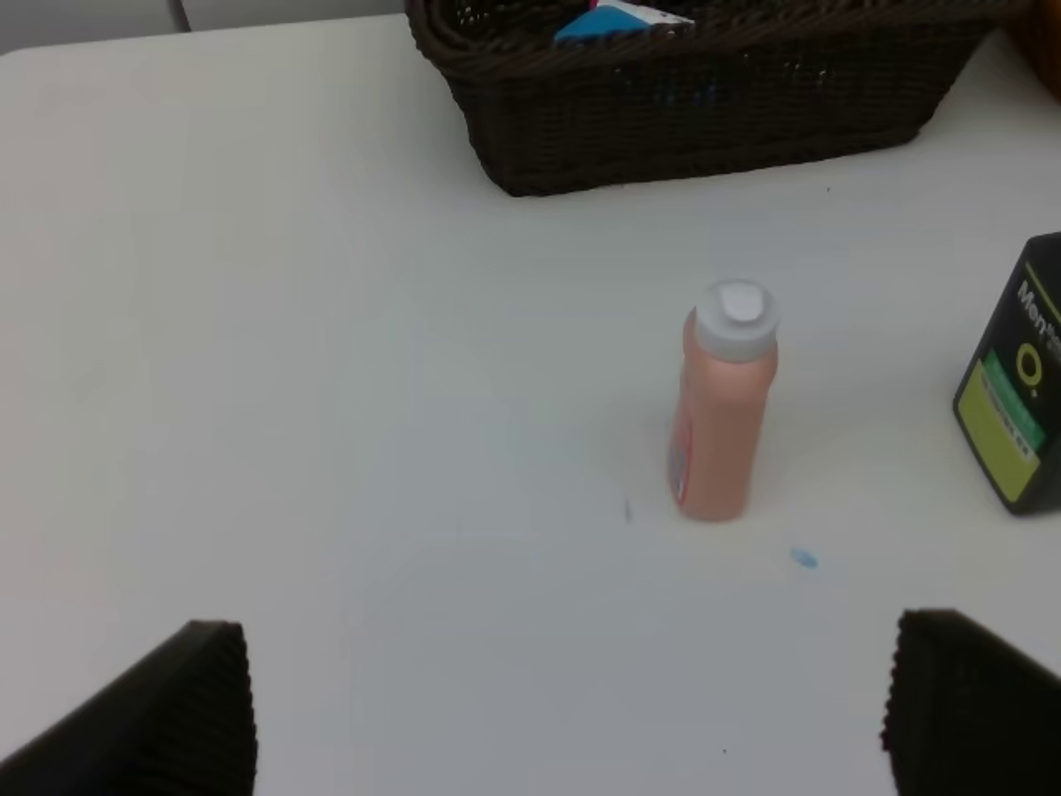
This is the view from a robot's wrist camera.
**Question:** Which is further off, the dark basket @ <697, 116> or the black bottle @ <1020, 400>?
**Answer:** The dark basket.

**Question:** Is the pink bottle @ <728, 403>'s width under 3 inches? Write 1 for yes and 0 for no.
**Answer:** 1

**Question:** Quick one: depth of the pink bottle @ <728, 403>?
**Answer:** 14.0 inches.

